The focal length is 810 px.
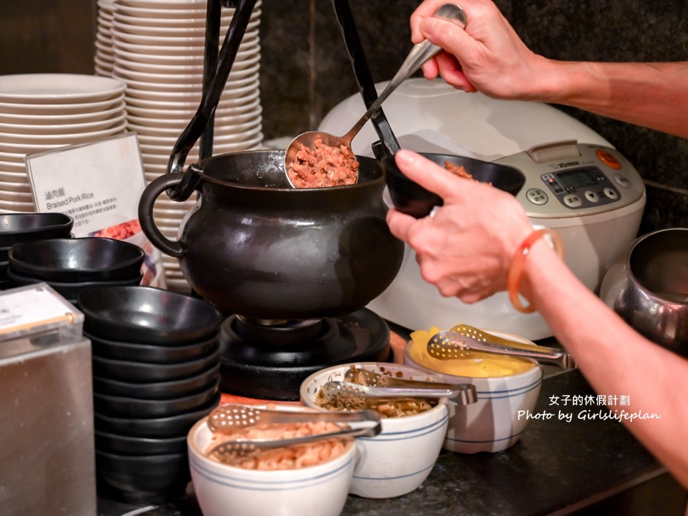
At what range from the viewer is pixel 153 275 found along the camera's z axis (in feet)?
4.70

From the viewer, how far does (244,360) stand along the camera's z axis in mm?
1178

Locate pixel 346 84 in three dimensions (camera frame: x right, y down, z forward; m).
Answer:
(0.01, -0.45, 2.12)

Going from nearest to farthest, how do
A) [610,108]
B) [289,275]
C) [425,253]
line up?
[425,253] → [289,275] → [610,108]

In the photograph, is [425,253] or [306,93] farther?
[306,93]

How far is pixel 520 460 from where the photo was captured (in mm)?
1091

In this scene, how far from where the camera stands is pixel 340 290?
1.07m

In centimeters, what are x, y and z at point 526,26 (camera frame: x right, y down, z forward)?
(39, -50, 174)

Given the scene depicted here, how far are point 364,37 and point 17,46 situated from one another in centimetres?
82

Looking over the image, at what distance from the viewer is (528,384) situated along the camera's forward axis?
107 cm

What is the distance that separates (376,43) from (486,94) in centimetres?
84

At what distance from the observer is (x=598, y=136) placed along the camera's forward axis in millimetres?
1529

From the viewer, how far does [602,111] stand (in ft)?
4.27

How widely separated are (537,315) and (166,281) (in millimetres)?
692

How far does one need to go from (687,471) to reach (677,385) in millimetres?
75

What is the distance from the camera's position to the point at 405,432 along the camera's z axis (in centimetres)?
93

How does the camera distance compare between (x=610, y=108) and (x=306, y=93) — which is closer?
(x=610, y=108)

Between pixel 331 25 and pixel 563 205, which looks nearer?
pixel 563 205

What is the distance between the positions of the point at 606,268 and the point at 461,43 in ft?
1.69

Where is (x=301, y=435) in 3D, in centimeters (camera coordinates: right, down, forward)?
(-5, 20, 90)

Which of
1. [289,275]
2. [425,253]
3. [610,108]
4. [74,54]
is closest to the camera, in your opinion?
[425,253]

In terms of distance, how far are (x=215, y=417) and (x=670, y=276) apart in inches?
33.2

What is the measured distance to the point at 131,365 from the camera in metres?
0.89
